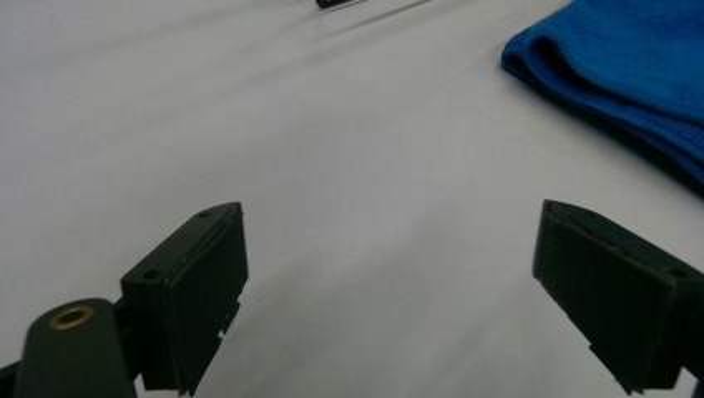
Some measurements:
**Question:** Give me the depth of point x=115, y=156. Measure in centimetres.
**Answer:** 14.9 centimetres or so.

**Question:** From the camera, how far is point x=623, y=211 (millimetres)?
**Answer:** The depth is 154 millimetres.

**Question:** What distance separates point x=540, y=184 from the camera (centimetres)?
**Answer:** It's roughly 15.9 centimetres from the lens.

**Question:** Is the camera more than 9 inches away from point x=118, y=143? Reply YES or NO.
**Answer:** NO.

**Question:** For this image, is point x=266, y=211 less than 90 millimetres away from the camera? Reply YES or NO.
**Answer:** NO.

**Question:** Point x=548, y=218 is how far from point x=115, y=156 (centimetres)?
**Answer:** Roughly 16.0 centimetres.

